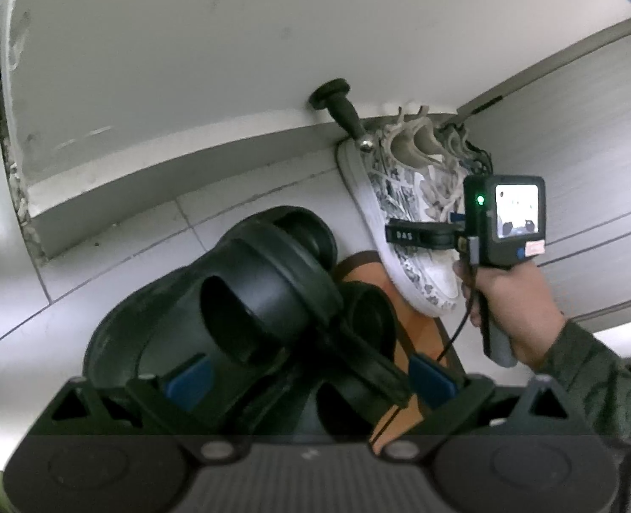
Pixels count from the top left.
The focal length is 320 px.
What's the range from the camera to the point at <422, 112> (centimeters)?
About 52 cm.
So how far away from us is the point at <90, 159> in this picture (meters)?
Around 0.15 m.
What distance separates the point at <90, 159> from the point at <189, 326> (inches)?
I'd say 5 in.
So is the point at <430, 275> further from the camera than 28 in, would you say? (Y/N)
N
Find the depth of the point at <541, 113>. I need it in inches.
It's 24 in away.
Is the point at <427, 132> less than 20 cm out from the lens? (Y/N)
N
